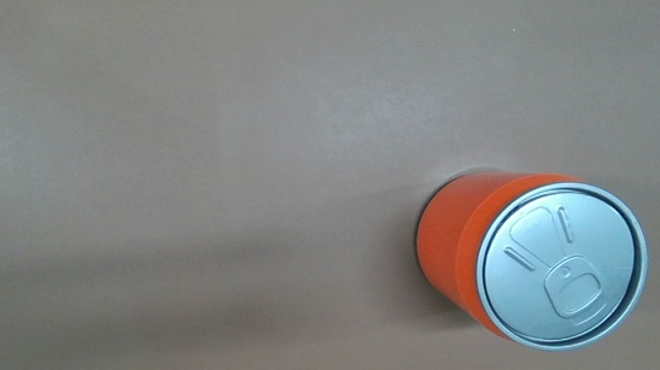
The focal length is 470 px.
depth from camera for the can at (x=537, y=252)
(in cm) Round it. 44 cm
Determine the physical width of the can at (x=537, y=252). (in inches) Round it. 6 in
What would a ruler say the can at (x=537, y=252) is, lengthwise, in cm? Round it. 25 cm
